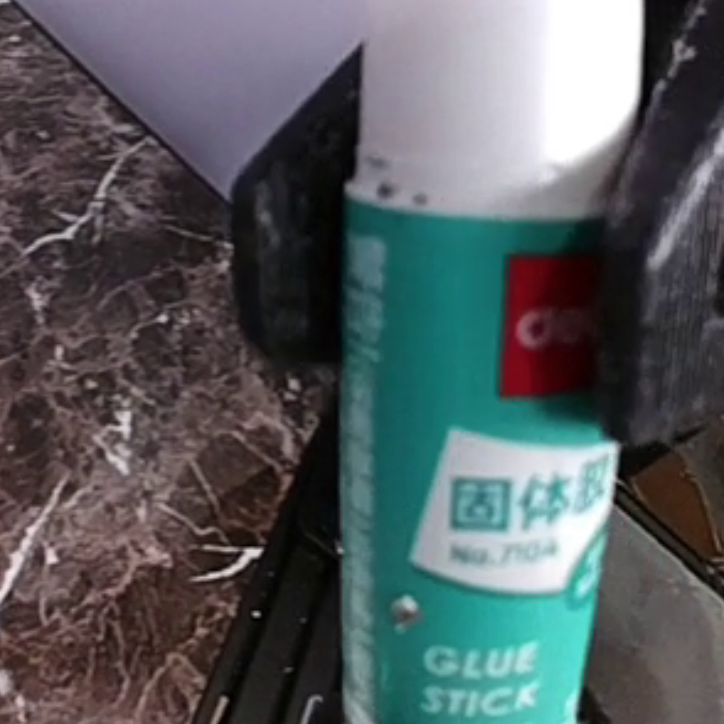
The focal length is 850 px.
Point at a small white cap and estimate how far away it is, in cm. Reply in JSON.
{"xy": [501, 75], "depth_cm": 5.5}
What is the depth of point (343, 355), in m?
0.066
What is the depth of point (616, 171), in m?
0.059
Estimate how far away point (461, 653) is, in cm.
6.3
